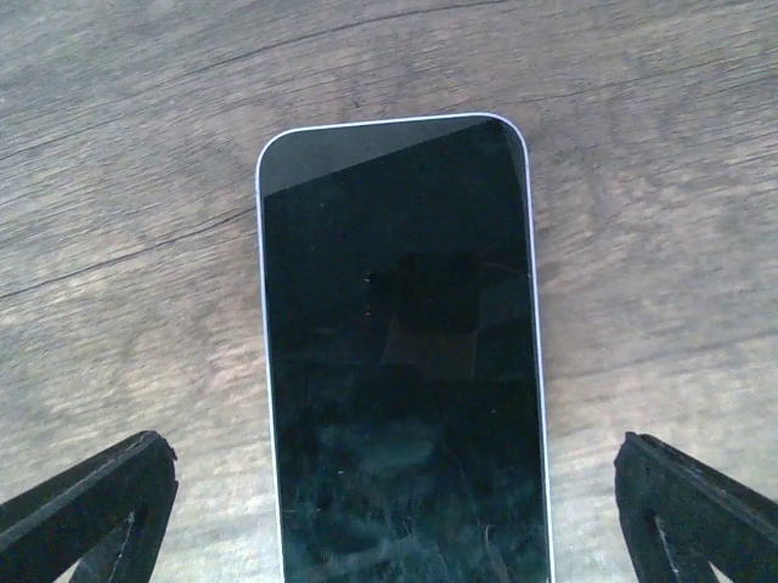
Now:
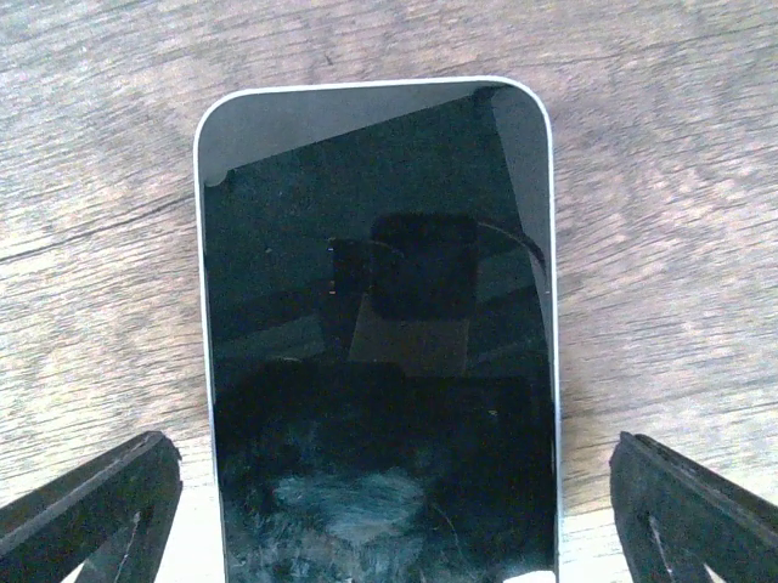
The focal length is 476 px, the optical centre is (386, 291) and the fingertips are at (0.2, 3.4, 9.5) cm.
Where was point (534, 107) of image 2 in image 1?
[514, 135]
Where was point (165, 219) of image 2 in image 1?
[231, 227]
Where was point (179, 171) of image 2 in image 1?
[242, 191]
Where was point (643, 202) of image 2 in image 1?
[605, 205]
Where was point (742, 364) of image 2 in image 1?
[693, 334]
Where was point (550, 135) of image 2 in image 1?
[526, 155]
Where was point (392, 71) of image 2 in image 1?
[404, 110]
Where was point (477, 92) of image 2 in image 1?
[470, 126]
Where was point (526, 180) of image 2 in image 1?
[511, 193]
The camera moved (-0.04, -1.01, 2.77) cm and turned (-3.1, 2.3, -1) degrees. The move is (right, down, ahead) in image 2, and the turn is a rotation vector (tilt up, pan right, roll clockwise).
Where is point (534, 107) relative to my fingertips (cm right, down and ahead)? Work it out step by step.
In image 1: (514, 135)
Lens distortion: small
Corrected for the turn = (514, 135) rotated by (3.1, -2.3, 1) degrees = (499, 110)
Disparity in x = 499 − 534 = -35 px
Pixels from centre = 499 − 386 = 113 px
Depth = (focal length × move right − pixels from centre × move ahead) ÷ disparity = (476 × (-0.04) − 113 × 2.77) ÷ (-35) = (-19.04 − 313.01) ÷ (-35) = -332.05 ÷ (-35) = 9.5 cm
Right of the camera = (x − centre x) × depth ÷ focal length = (534 − 386) × 9.5 ÷ 476 = 3.0 cm
Down from the camera = (y − centre y) × depth ÷ focal length = (107 − 291) × 9.5 ÷ 476 = -3.7 cm
From the fingertips = (right, down, depth) − fingertips = (3.0, -3.7, 9.5) − (0.2, 3.4, 9.5) = (2.8, -7.1, 0.0) cm
If I closed now, would that point be between the fingertips? no
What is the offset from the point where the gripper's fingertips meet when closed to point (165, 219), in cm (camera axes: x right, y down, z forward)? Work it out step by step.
In image 1: (231, 227)
Lens distortion: small
Corrected for the turn = (231, 227) rotated by (3.1, -2.3, 1) degrees = (209, 197)
Disparity in x = 209 − 165 = 44 px
Pixels from centre = 209 − 386 = -177 px
Depth = (focal length × move right − pixels from centre × move ahead) ÷ disparity = (476 × (-0.04) − (-177) × 2.77) ÷ 44 = (-19.04 − (-490.29)) ÷ 44 = 471.25 ÷ 44 = 10.7 cm
Right of the camera = (x − centre x) × depth ÷ focal length = (165 − 386) × 10.7 ÷ 476 = -5.0 cm
Down from the camera = (y − centre y) × depth ÷ focal length = (219 − 291) × 10.7 ÷ 476 = -1.6 cm
From the fingertips = (right, down, depth) − fingertips = (-5.0, -1.6, 10.7) − (0.2, 3.4, 9.5) = (-5.2, -5.0, 1.2) cm
If I closed now, would that point be between the fingertips? no
